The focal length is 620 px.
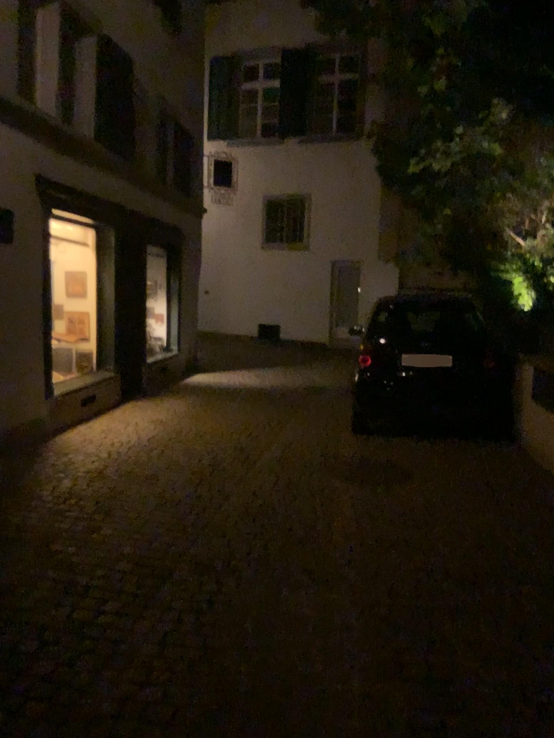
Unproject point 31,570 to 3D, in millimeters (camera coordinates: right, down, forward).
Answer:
(-1282, 1103, 3277)

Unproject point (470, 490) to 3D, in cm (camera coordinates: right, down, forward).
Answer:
(146, 97, 470)

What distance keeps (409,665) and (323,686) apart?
1.26 feet

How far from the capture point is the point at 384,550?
3.71 m

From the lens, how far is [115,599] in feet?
10.0

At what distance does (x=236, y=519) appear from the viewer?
421 centimetres

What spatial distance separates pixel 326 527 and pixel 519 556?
1.18m

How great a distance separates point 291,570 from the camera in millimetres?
3412

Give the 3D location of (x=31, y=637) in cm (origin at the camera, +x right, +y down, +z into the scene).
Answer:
(-105, 119, 269)

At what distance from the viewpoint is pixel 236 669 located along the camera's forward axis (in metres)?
2.50

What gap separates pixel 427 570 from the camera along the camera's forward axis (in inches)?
136

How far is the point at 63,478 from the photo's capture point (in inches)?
186

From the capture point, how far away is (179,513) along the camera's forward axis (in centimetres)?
427

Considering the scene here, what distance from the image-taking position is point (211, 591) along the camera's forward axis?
3178 millimetres
